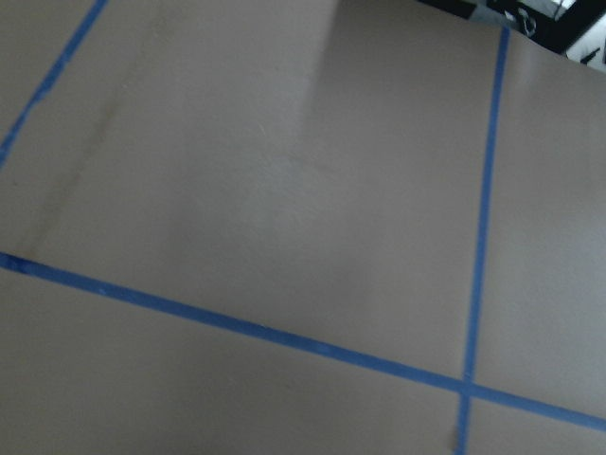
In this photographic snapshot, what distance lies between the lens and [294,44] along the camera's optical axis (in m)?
0.43

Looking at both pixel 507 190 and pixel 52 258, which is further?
pixel 507 190

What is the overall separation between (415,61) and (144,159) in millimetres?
294

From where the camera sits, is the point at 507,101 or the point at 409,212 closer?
the point at 409,212

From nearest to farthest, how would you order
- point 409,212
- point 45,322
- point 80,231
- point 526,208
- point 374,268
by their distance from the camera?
1. point 45,322
2. point 80,231
3. point 374,268
4. point 409,212
5. point 526,208

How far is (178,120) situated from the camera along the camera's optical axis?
1.238 feet

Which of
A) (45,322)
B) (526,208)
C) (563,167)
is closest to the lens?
(45,322)

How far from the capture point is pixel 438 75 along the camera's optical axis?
18.17 inches

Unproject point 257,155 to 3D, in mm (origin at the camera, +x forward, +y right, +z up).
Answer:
(381, -41, 61)

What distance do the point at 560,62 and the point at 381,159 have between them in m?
0.28

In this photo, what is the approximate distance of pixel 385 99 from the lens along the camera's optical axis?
1.426 ft

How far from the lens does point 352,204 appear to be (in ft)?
1.26

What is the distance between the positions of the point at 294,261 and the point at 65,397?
18.3 cm

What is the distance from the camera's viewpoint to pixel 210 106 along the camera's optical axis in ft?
1.28

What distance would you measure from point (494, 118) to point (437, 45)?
0.338 feet

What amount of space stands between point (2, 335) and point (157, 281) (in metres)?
0.10

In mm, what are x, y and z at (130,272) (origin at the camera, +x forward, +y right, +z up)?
(324, -129, -34)

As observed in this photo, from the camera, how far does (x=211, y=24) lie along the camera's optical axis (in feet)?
1.39

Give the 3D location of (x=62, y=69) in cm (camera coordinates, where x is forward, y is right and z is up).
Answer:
(37.1, -20.6, 13.3)

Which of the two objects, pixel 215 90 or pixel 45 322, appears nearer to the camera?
pixel 45 322

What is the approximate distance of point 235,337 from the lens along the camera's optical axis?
0.32m

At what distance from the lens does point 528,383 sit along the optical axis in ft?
1.18

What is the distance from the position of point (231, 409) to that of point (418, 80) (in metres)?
0.36
